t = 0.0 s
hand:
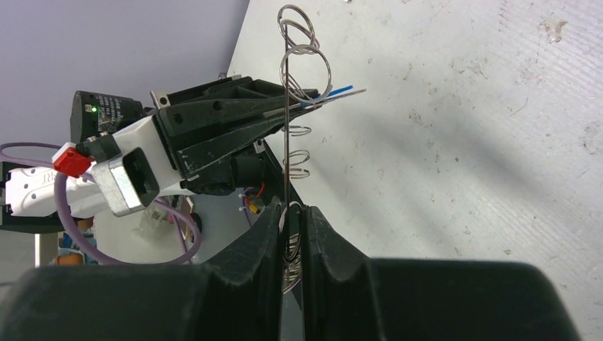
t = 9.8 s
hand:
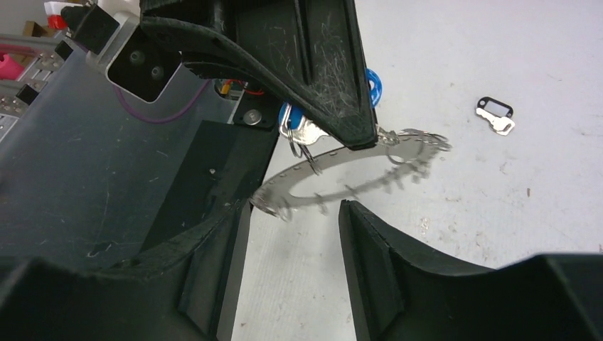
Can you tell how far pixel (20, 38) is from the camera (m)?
0.649 m
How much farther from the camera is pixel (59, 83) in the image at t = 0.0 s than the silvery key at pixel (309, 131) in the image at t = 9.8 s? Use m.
0.455 m
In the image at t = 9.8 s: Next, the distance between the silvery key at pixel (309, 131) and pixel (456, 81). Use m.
0.440 m
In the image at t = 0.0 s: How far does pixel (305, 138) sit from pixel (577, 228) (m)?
0.346 m
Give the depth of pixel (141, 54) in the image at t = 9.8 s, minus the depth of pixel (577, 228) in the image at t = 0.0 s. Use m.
-0.050 m
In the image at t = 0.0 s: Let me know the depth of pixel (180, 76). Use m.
0.697 m
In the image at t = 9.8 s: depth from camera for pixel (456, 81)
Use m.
0.483 m
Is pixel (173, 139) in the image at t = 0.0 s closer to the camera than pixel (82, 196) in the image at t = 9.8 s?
yes
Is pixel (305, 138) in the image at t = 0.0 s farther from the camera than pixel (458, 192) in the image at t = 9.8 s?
yes
